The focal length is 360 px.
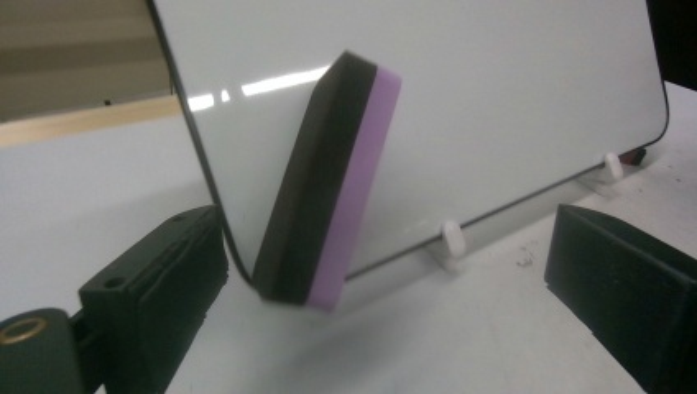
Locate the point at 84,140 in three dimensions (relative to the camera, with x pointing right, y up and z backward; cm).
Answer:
(-24.0, 5.2, -32.2)

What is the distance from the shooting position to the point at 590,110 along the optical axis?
281 millimetres

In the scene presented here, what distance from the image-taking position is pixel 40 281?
0.218 metres

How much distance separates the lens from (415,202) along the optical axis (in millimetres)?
215

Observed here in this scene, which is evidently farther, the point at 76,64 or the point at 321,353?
the point at 76,64

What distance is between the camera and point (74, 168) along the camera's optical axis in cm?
29.5

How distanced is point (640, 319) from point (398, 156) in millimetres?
153

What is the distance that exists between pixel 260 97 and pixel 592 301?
0.161m

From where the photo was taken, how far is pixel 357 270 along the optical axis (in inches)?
7.92

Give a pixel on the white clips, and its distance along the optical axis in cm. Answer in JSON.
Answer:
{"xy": [451, 238], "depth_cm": 21.9}

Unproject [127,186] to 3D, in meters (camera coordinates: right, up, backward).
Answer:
(-0.176, 0.009, -0.282)

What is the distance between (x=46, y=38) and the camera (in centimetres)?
102.0

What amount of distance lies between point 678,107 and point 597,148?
0.815ft

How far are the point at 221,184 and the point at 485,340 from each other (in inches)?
6.58

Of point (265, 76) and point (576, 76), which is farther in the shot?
point (576, 76)

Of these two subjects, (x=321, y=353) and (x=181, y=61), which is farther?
(x=321, y=353)

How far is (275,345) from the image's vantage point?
195 mm

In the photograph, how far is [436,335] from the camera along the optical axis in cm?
20.2
